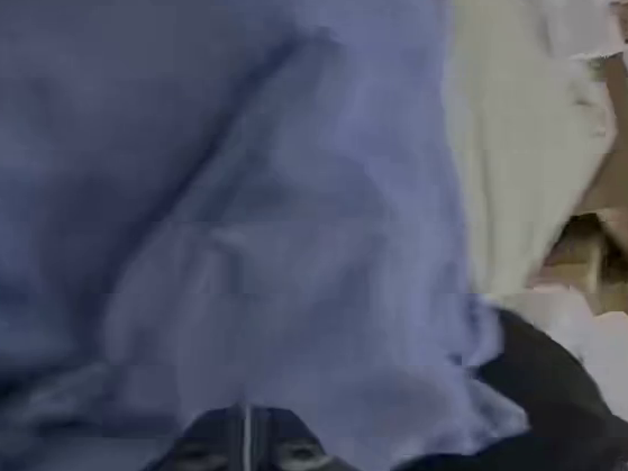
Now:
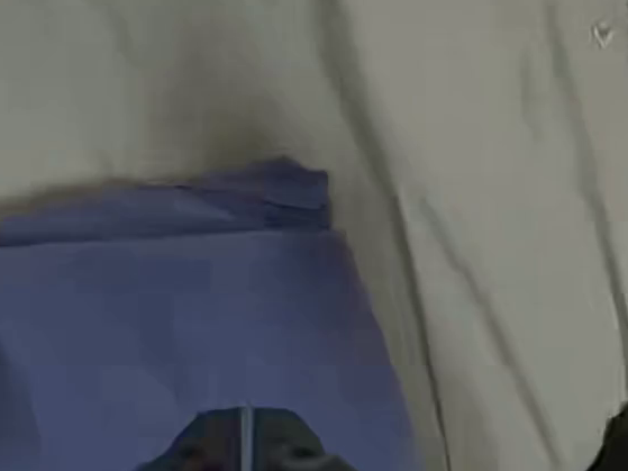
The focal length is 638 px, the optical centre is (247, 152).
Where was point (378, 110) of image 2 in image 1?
out of view
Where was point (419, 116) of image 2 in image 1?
out of view
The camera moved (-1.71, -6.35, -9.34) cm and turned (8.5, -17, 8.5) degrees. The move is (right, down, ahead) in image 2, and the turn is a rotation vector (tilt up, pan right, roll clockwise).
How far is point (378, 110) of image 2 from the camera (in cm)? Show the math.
Match in image 1: out of view, so can't triangulate
Depth by eye: about 31.6 cm
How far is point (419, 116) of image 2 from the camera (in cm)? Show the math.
Match in image 1: out of view, so can't triangulate
Depth by eye: about 33.2 cm
